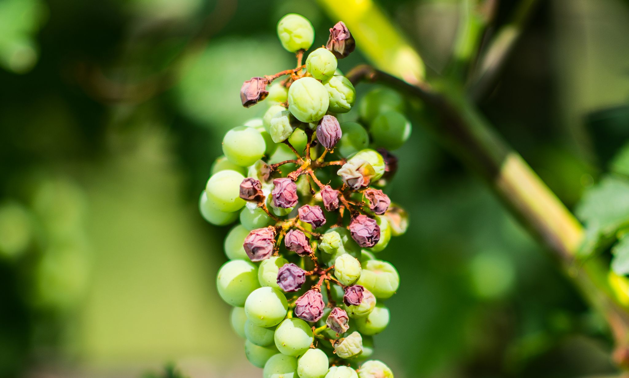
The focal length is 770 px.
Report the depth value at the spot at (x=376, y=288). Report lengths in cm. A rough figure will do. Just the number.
25

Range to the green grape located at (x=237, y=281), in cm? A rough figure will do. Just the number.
25

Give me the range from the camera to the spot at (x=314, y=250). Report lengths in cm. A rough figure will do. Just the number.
24

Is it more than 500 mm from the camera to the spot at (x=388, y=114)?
No.

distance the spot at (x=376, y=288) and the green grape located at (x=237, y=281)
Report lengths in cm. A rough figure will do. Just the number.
5

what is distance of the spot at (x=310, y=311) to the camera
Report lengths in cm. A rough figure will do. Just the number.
23

